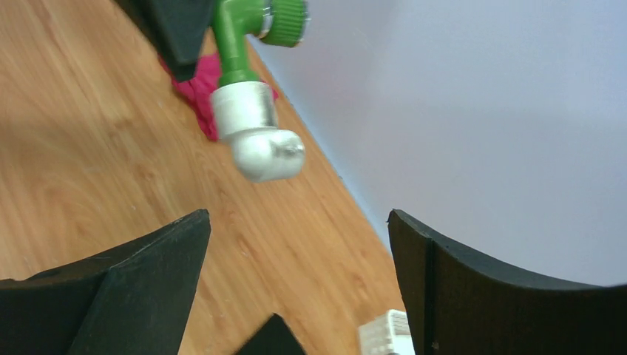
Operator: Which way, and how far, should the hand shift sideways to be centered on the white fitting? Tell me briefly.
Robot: Estimate: 1.9 cm left.
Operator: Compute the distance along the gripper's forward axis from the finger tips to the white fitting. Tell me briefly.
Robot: 4.7 cm along the approach axis.
